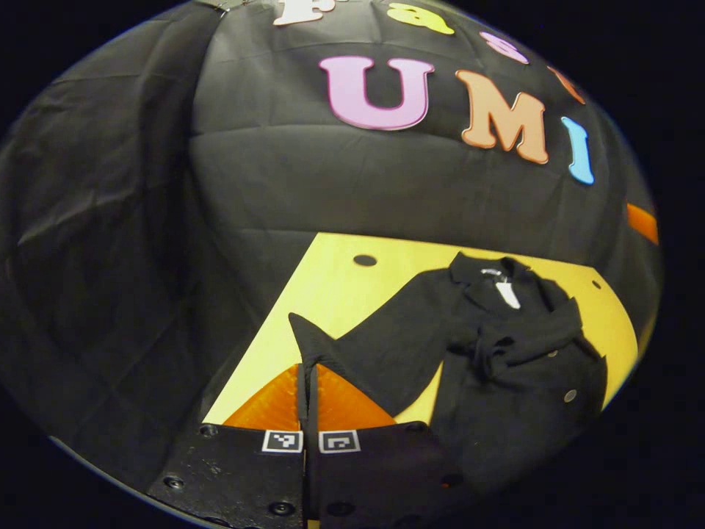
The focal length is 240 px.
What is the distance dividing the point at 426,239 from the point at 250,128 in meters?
0.624

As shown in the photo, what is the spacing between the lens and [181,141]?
1.449ft

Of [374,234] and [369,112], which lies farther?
[374,234]

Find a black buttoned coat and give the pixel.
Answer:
[522,380]

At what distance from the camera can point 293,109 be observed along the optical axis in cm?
47.8

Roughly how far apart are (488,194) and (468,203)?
0.072m

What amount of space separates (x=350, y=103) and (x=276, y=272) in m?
0.649

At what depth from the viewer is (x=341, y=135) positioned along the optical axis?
517 millimetres

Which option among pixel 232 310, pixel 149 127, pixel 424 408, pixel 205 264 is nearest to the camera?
pixel 424 408

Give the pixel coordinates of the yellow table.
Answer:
[346,287]

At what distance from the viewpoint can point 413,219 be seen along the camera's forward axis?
637 mm

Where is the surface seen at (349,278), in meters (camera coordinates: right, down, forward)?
(-0.004, 0.029, 0.437)

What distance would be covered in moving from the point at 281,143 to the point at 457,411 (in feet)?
2.381

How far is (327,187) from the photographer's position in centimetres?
60.4

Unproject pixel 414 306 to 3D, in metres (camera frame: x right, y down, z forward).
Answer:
(0.106, 0.078, 0.377)

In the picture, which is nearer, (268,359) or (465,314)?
(268,359)

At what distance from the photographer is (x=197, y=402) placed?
504mm

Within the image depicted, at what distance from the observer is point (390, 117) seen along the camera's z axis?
18.90 inches

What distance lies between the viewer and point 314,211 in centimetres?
64.1
